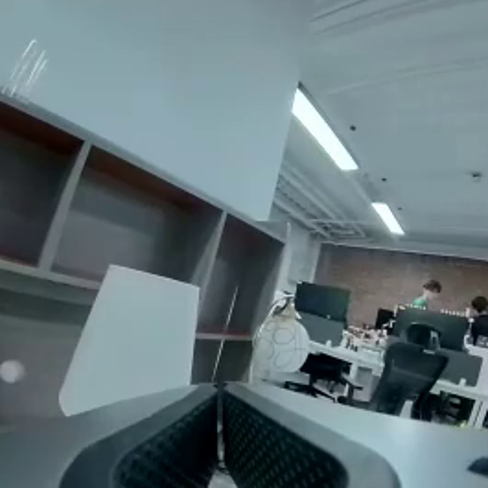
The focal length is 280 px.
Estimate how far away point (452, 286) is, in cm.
415.2
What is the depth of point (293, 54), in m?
0.943
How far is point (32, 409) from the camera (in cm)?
44.5
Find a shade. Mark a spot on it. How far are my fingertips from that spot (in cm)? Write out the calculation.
Where the fingertips would meet: pixel (240, 381), depth: about 11.0 cm
Shade: pixel (131, 337), depth: about 25.8 cm
Forward = object depth - fingertip depth = 25.8 - 11.0 = 14.8 cm
Right of the fingertips: about -9.5 cm
Down from the fingertips: about 2.8 cm
Straight-line distance = sqrt(forward^2 + right^2 + down^2) = sqrt(14.8^2 + (-9.5)^2 + 2.8^2) = 17.8 cm
